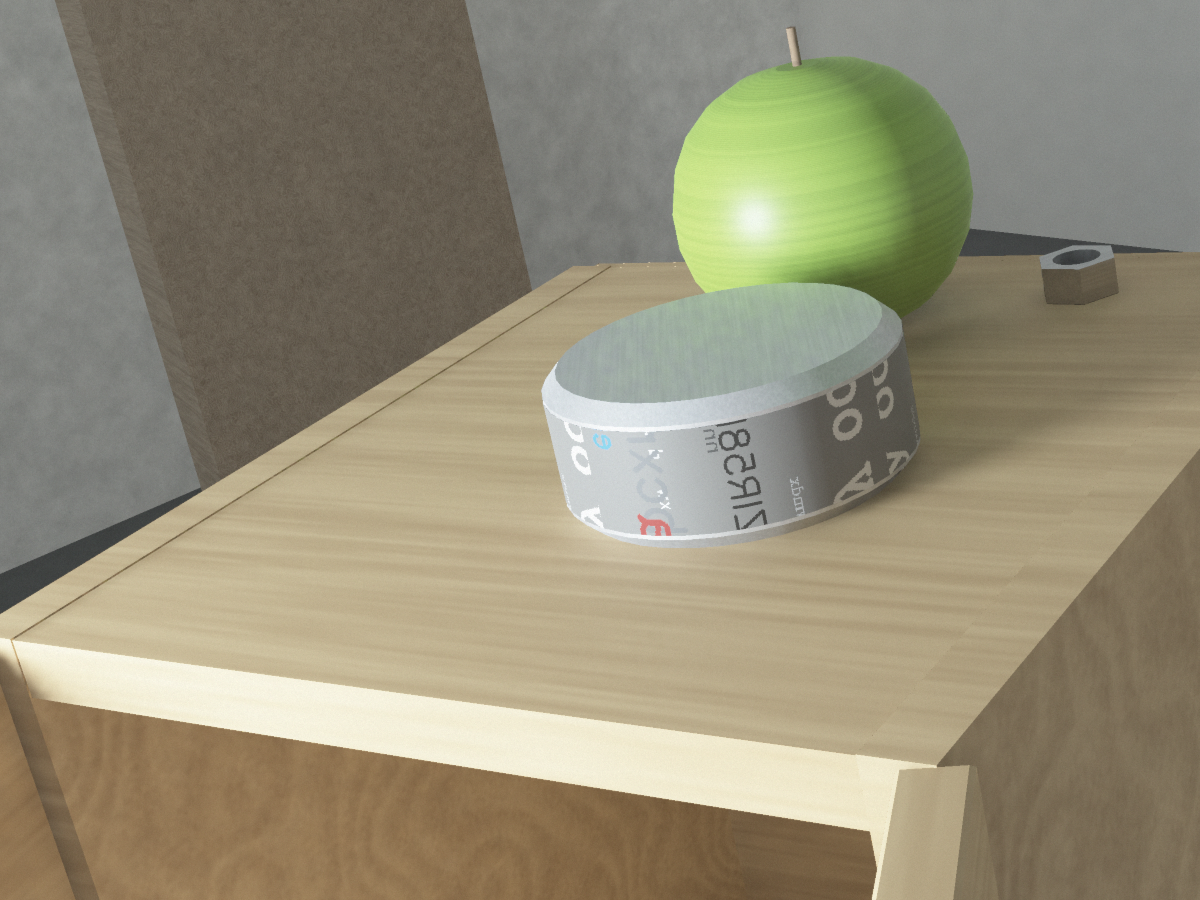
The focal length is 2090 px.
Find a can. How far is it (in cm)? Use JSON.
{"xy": [733, 414], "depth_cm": 44.6}
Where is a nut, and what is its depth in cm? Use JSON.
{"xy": [1079, 274], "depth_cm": 55.6}
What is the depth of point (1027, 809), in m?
0.39
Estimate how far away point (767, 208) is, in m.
0.54
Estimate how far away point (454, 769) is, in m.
0.64
